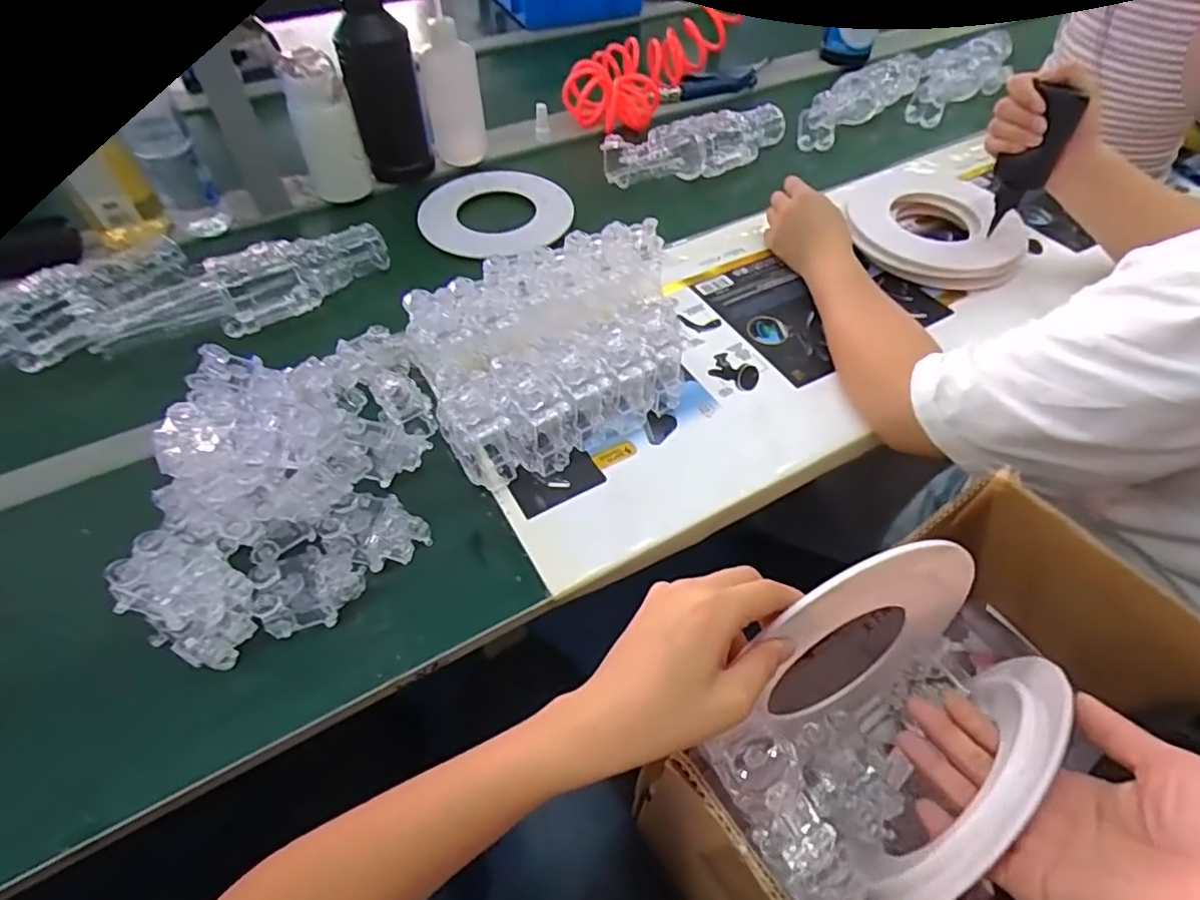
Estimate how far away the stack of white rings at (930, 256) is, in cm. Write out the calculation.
Opposite edges: (844, 212), (1027, 249)
Physical size ≈ 22.1 cm
Size in the image = √((1027 − 844)² + (249 − 212)²) = 187 px
Focal length ≈ 620 px
Depth = focal length × physical size / size in the image = 620 × 22.1 / 187 = 73.3 cm
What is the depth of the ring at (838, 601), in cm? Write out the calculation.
Opposite edges: (714, 742), (969, 555)
Physical size ≈ 18.5 cm
Size in the image = √((969 − 714)² + (742 − 555)²) = 316 px
Depth = focal length × physical size / size in the image = 620 × 18.5 / 316 = 36.3 cm
